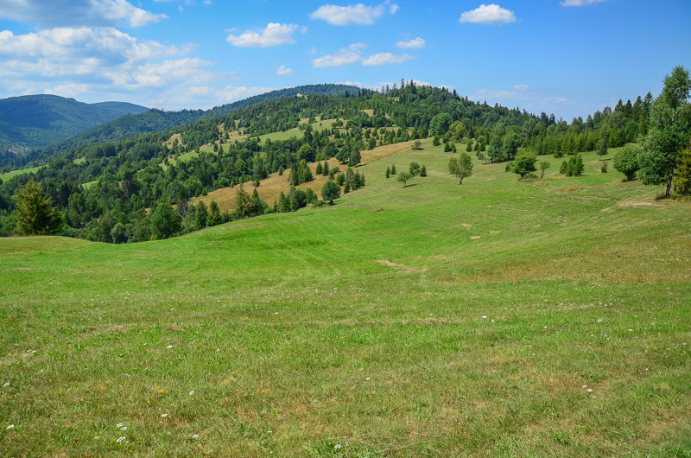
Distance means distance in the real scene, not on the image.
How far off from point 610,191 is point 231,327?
274ft

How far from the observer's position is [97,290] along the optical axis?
28.9m

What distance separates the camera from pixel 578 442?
7.30 metres

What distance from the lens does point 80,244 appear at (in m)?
54.5

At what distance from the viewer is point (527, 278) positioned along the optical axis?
30.4 m

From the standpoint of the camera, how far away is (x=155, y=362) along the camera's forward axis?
12078 mm

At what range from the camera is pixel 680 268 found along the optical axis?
87.8 ft

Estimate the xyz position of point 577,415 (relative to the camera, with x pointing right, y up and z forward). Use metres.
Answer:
(5.40, -4.34, 8.23)

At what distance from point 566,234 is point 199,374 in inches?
2030

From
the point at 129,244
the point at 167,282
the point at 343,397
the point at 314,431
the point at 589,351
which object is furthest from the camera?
the point at 129,244

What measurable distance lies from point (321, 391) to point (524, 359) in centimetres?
677

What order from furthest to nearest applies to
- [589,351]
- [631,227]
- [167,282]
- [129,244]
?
[129,244] → [631,227] → [167,282] → [589,351]

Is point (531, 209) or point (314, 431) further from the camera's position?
point (531, 209)

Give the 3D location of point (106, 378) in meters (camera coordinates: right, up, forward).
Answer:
(-7.40, -4.62, 10.94)

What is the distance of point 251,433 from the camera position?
27.0 feet

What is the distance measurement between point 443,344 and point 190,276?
109 feet

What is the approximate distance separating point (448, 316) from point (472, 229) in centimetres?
5110

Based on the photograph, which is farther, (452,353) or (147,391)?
(452,353)

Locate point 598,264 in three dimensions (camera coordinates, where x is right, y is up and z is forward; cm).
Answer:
(2162, -307, 3022)

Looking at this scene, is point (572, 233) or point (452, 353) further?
point (572, 233)

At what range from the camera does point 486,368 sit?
36.5ft

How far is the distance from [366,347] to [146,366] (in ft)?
25.0

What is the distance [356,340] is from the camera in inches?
566
